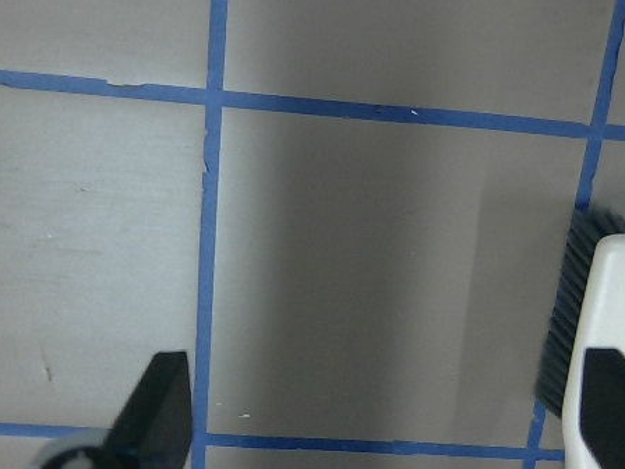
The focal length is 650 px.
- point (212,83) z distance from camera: 15 in
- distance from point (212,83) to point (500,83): 7 in
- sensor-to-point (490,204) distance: 16 in
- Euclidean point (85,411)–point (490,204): 12 in
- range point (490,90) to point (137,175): 9 in
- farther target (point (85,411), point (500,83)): Point (85,411)
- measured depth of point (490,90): 16 in
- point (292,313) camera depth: 17 in
